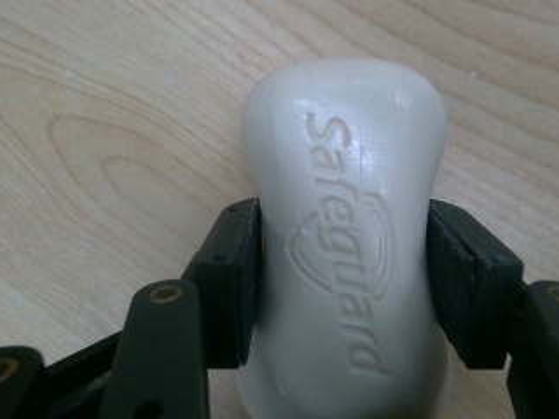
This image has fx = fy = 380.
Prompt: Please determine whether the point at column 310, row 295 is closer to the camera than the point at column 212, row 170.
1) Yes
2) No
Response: 1) Yes

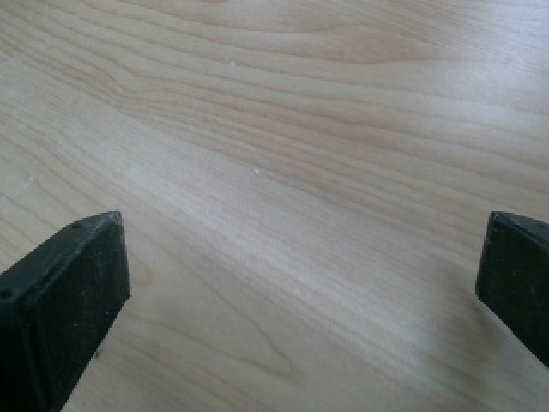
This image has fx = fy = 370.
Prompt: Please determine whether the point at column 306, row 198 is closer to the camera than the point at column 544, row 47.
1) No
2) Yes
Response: 2) Yes

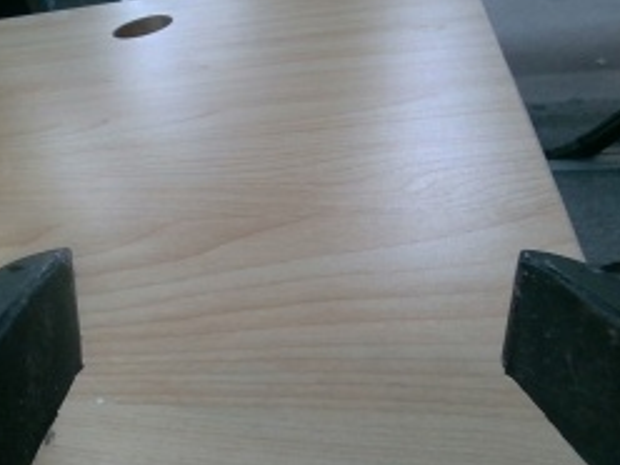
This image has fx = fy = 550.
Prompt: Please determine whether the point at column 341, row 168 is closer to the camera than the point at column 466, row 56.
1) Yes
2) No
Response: 1) Yes

